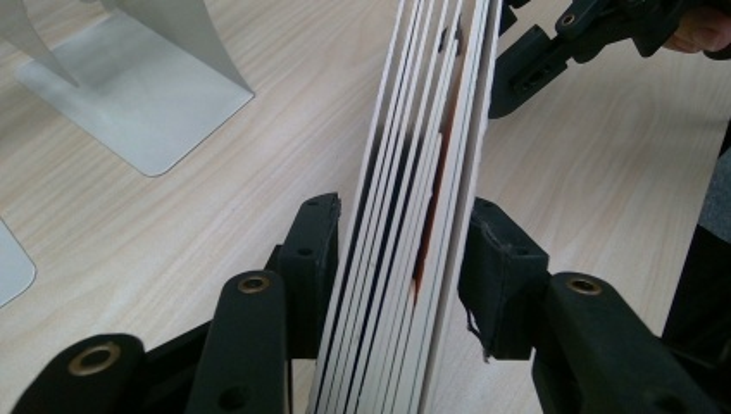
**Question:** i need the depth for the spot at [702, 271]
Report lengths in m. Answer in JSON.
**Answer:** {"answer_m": 0.272}

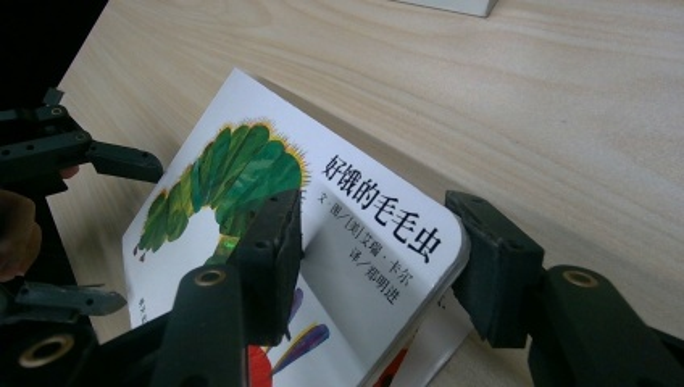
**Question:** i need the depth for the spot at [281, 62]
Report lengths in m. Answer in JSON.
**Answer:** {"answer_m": 0.212}

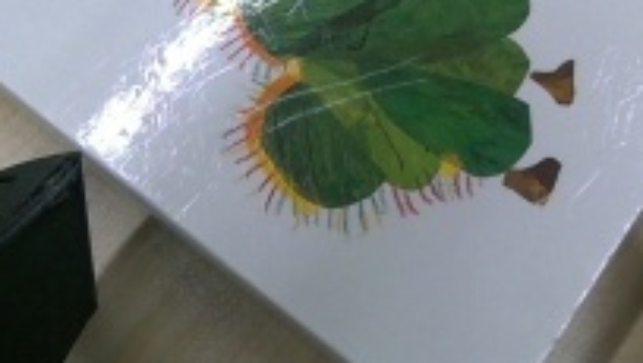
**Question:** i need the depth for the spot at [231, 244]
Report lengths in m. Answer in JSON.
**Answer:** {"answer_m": 0.088}

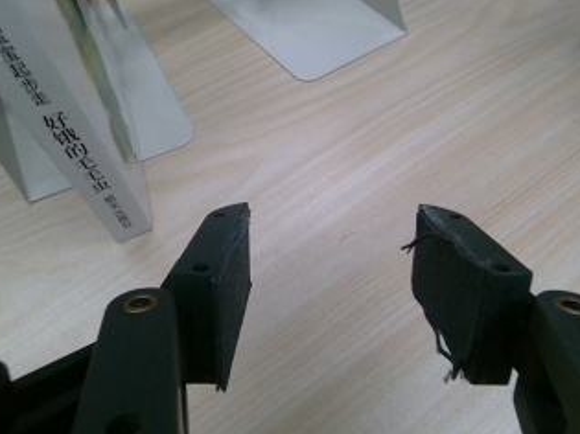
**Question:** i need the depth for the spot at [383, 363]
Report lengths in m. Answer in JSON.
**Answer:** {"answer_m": 0.151}

